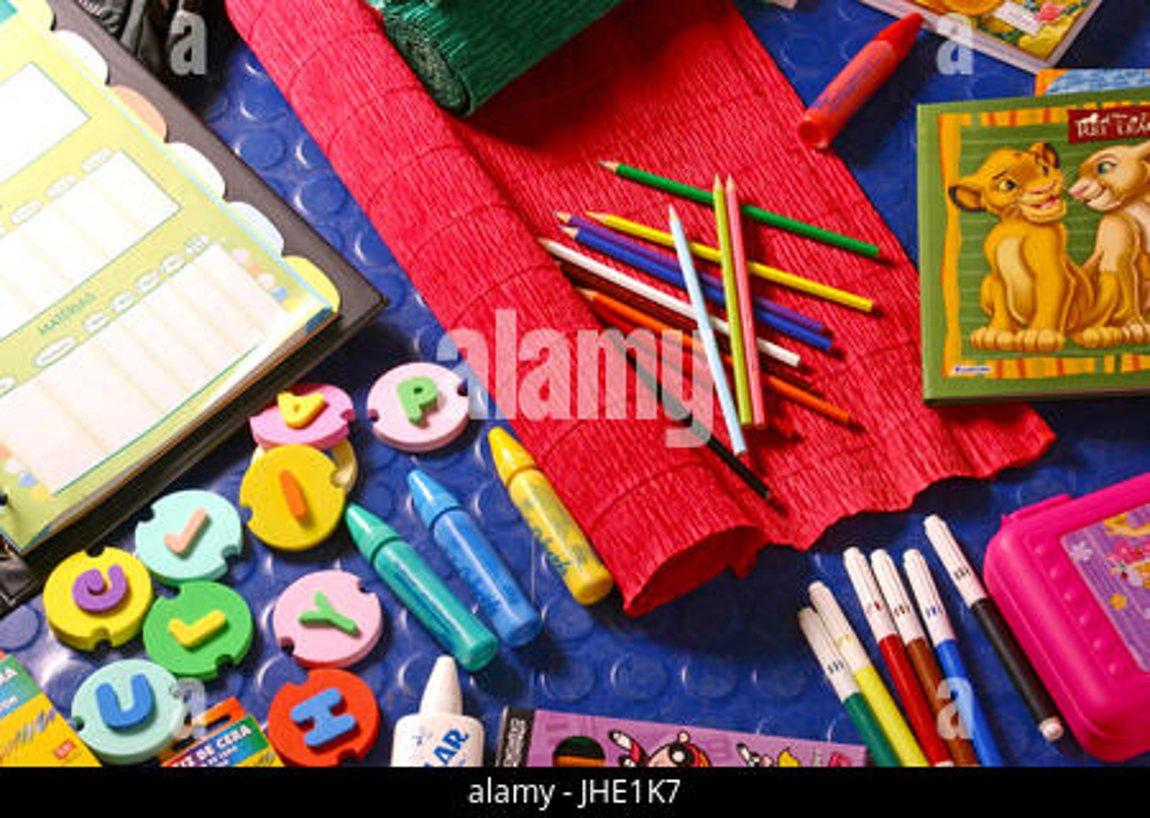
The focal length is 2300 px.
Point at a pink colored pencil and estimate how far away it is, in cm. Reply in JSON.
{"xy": [744, 305], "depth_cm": 127.7}
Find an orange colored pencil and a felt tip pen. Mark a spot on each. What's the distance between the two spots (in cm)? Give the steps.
Orange colored pencil: at (727, 359), depth ≈ 127.8 cm
Felt tip pen: at (995, 630), depth ≈ 121.0 cm
Difference in the image plane ≈ 19.8 cm
Depth difference = 127.8 − 121.0 = 6.8 cm
Straight-line distance = √(difference in the image plane² + depth difference²) = √(19.8² + 6.8²) = 20.9 cm
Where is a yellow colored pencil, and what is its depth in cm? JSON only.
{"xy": [752, 264], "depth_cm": 129.9}
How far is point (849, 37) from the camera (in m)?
1.393
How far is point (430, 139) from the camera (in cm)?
128.6
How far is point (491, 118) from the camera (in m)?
1.339
